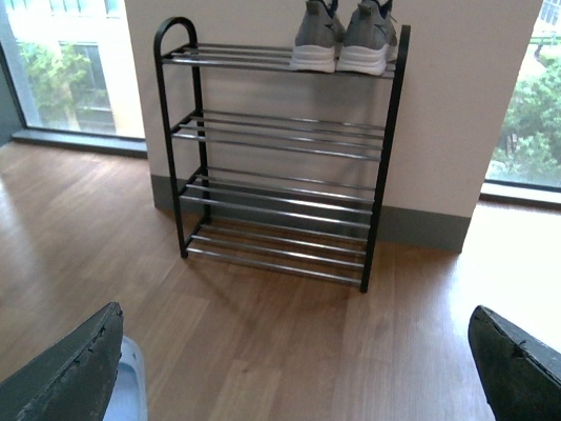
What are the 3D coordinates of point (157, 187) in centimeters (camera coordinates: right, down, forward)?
(-37.7, -6.9, 126.2)

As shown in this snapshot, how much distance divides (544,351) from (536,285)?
109.0 cm

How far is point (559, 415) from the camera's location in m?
0.074

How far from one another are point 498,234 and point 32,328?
1.213m

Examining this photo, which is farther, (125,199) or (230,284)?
(125,199)

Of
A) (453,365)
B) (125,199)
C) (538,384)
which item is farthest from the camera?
(125,199)

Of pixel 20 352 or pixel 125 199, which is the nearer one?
pixel 20 352

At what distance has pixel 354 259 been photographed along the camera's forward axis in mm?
1082

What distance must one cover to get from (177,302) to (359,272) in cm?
44.7

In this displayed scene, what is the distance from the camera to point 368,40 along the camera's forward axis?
0.707 meters

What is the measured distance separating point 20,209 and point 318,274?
3.178 ft

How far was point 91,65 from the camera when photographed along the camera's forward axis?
154.7cm

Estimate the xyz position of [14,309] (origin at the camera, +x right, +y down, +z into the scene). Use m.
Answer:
(-0.617, 0.230, 0.929)

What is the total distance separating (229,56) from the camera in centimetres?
92.6

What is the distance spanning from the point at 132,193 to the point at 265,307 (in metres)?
0.696

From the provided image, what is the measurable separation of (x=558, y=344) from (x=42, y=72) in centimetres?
187.5

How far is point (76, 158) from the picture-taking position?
1.603m

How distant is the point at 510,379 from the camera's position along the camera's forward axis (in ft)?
0.282

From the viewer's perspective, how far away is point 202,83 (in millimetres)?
1047

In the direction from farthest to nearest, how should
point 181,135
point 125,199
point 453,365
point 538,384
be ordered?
point 125,199, point 181,135, point 453,365, point 538,384

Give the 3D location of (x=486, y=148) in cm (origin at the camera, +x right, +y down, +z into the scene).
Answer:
(46.2, -13.7, 95.7)

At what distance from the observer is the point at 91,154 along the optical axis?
1632 mm

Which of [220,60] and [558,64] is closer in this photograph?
[220,60]
